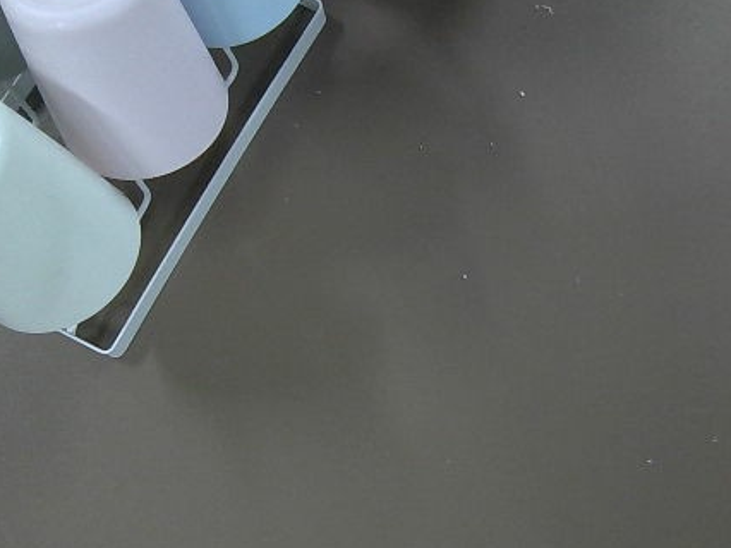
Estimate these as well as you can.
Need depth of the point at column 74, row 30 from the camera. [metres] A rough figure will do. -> 0.30 metres.
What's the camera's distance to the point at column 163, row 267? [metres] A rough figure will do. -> 0.43 metres.
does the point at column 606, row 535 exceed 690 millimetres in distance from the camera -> Nope.
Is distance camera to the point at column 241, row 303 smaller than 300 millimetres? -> Nope.
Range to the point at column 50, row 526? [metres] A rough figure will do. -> 0.41 metres.
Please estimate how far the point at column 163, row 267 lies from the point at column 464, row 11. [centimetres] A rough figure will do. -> 22 centimetres.
